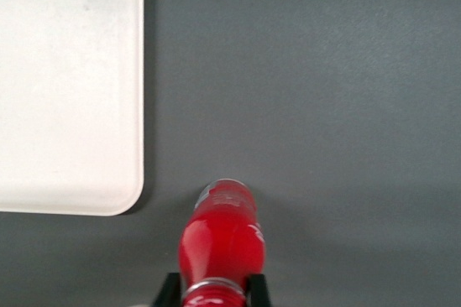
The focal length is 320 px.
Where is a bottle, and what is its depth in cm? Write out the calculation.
Location: (222, 243)
Opposite edges: (180, 273), (252, 273)
Size in pixels = 252 - 180 = 72 px
Physical size ≈ 3.6 cm
Distance = focal length * physical size / size in pixels = 320 * 3.6 / 72 = 16.0 cm
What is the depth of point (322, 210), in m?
0.296
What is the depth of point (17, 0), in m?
0.258
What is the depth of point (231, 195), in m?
0.233
